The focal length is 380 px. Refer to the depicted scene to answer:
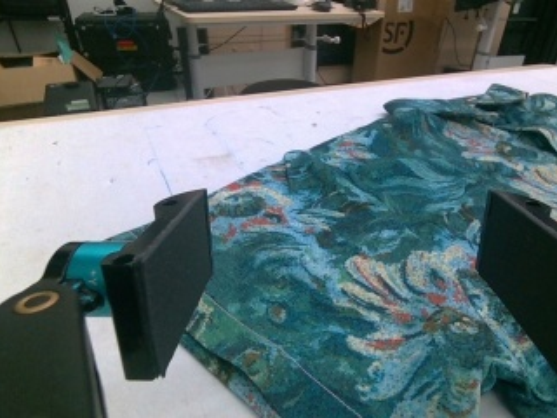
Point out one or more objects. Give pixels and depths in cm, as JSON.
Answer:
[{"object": "sleeve cloth", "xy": [395, 227], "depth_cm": 21.2}]

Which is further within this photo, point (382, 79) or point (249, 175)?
point (382, 79)

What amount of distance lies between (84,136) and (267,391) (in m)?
0.283

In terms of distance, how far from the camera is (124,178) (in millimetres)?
270

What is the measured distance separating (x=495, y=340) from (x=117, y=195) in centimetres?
22.4

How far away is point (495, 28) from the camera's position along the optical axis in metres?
2.140

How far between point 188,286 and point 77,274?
22 mm

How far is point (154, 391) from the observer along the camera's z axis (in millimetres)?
138

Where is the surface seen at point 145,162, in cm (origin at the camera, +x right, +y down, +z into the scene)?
(-9.8, -3.4, 29.0)

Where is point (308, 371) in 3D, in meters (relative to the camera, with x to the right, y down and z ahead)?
(0.012, 0.061, 0.140)

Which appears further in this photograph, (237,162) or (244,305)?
(237,162)

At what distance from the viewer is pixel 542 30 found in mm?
2038

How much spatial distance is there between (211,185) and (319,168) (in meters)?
0.074

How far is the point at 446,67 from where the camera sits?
2.648 metres

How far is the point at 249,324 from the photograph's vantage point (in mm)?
160

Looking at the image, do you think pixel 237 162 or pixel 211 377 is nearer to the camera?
pixel 211 377

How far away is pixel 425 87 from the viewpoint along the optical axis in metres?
0.465

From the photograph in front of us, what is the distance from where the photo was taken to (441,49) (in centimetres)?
258.7
